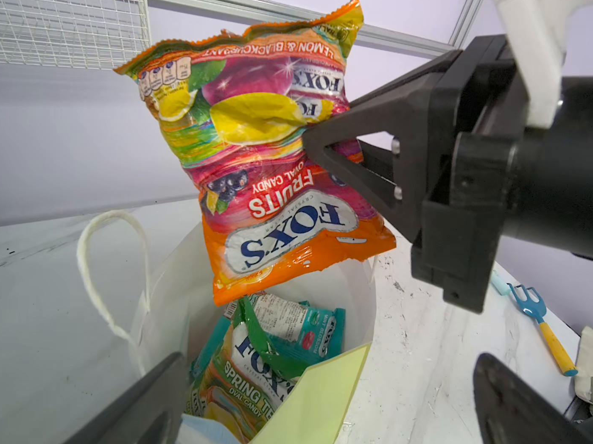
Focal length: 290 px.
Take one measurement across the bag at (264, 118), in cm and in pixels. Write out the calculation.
Actual size ~ 14.1 cm
Edges: (237, 35), (313, 270)
Apparent size = sqrt((313 - 237)**2 + (270 - 35)**2) = 247 px
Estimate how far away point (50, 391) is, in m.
0.359
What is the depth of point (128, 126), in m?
0.544
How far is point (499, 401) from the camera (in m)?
0.082
